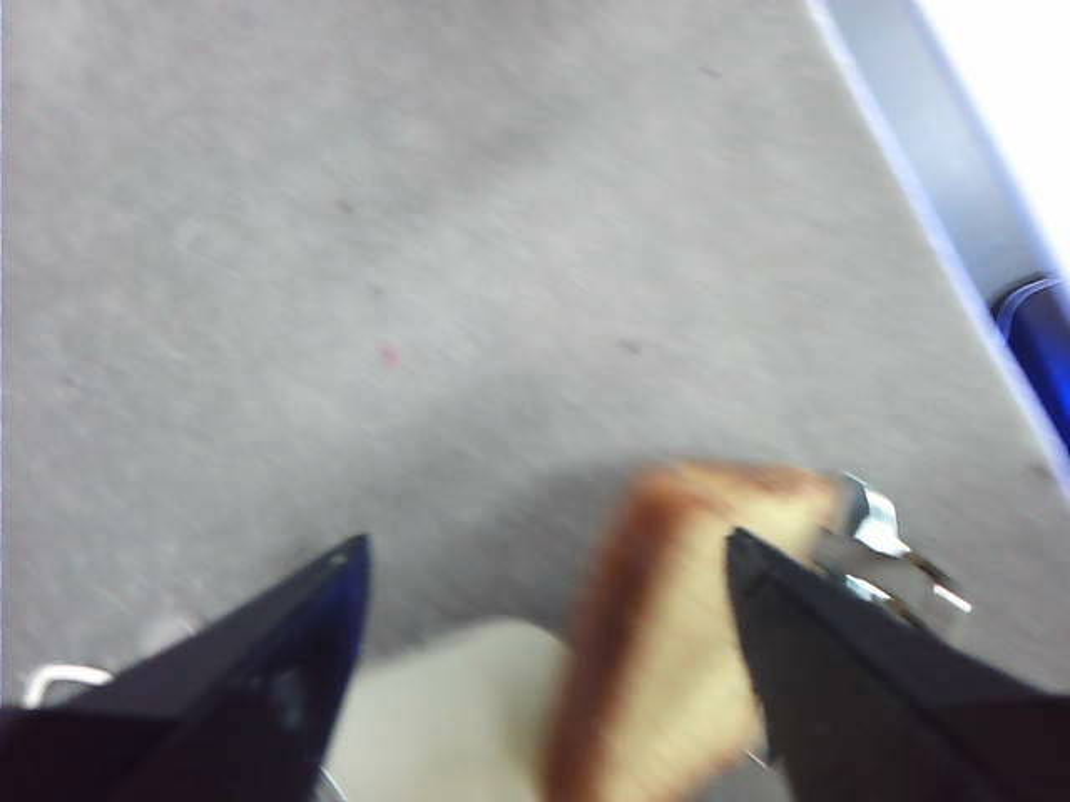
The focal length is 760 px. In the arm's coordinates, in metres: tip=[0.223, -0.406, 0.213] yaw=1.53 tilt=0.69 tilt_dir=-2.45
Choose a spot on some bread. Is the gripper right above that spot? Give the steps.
Bread: at (656, 714)
Where the gripper would land: (673, 540)
Gap right in the image ≈ -0.012 m
Gap up in the image ≈ -0.047 m
Image right, in the arm's axes = (cos(yaw), sin(yaw)) = (cos(1.53), sin(1.53)) = (0.041, 0.999)
Image up, in the arm's axes = (-sin(yaw), cos(yaw)) = (-0.999, 0.041)
Move = gap right * image right + gap up * image up = -0.012 * (0.041, 0.999) + (-0.047) * (-0.999, 0.041) = (0.046, -0.014) m
Target = tip + move = (0.223, -0.406) + (0.046, -0.014) = (0.269, -0.420) m
Length of the move = sqrt(0.046^2 + (-0.014)^2) = 0.048 m
Lined up (within 0.02 m)? 0.048 >= 0.02, so no
